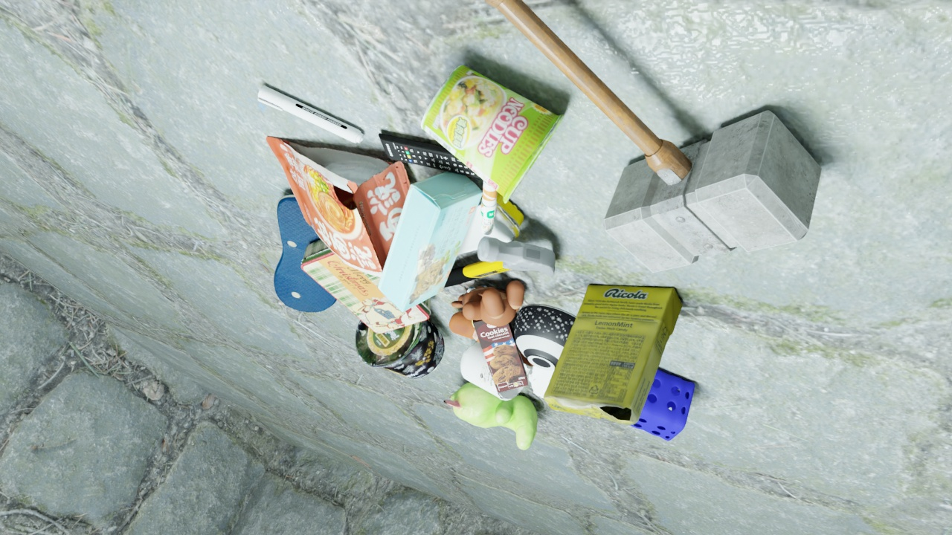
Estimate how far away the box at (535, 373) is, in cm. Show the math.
Endpoints: (460, 361), (547, 387)
Actual span ≈ 15.6 cm
Span in pixels = √((547 - 460)² + (387 - 361)²) = 91 px
Focal length ≈ 680 px
Distance from the camera = focal length × actual span / span in pixels = 680 × 15.6 / 91 = 116.6 cm
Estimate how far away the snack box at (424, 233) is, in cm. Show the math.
Endpoints: (449, 172), (403, 310)
Actual span ≈ 17.4 cm
Span in pixels = √((449 - 403)² + (310 - 172)²) = 145 px
Distance from the camera = focal length × actual span / span in pixels = 680 × 17.4 / 145 = 81.6 cm
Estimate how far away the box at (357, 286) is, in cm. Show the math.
Endpoints: (306, 249), (427, 320)
Actual span ≈ 22.2 cm
Span in pixels = √((427 - 306)² + (320 - 249)²) = 140 px
Distance from the camera = focal length × actual span / span in pixels = 680 × 22.2 / 140 = 107.8 cm
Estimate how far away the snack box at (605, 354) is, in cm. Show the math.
Endpoints: (640, 286), (589, 416)
Actual span ≈ 16.9 cm
Span in pixels = √((640 - 589)² + (416 - 286)²) = 140 px
Distance from the camera = focal length × actual span / span in pixels = 680 × 16.9 / 140 = 82.1 cm
